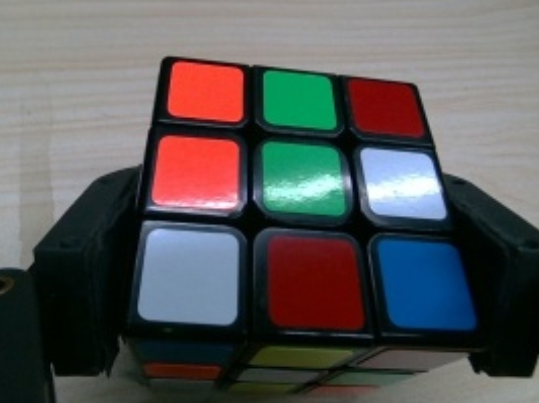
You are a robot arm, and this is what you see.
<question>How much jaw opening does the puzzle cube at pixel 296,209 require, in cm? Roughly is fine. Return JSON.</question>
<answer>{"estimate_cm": 5}</answer>
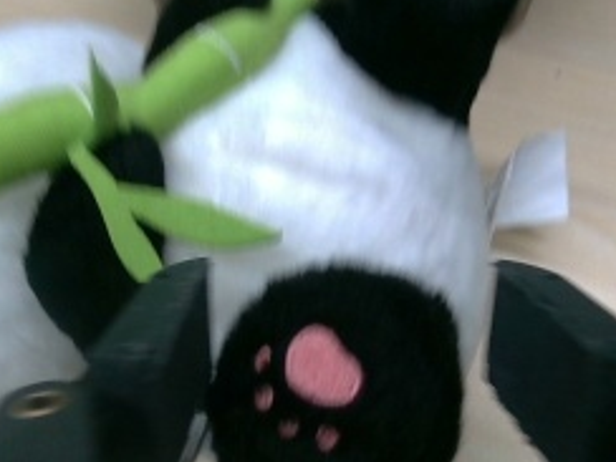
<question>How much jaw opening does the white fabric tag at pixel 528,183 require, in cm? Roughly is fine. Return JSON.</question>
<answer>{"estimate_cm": 3}</answer>
